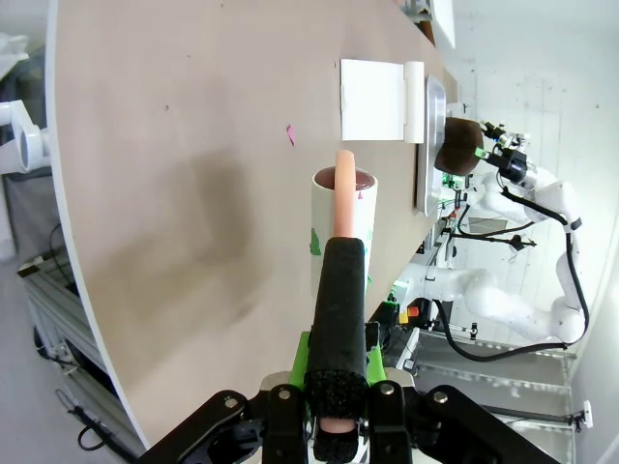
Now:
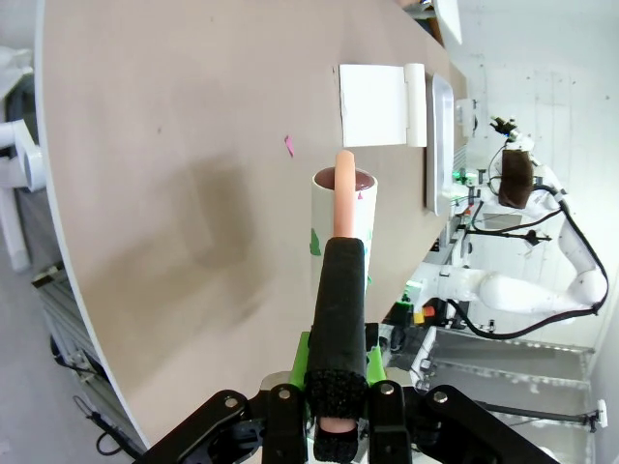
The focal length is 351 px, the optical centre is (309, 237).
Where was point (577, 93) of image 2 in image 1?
[567, 101]
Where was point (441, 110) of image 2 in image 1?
[434, 112]
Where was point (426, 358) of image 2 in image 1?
[409, 358]
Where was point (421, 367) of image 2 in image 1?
[405, 368]
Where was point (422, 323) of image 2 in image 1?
[406, 323]
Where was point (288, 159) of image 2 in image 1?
[289, 148]
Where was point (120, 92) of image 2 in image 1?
[128, 68]
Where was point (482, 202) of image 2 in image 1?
[468, 206]
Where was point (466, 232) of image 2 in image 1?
[451, 235]
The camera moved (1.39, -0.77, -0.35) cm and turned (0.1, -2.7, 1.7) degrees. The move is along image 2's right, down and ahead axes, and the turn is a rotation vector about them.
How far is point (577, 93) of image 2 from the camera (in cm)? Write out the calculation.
Match in image 1: (567, 101)
Lens distortion: too large to triangulate
Depth by eye ≈ 264.0 cm
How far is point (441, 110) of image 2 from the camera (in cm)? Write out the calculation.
Match in image 1: (434, 112)
Lens distortion: too large to triangulate
Depth by eye ≈ 93.7 cm
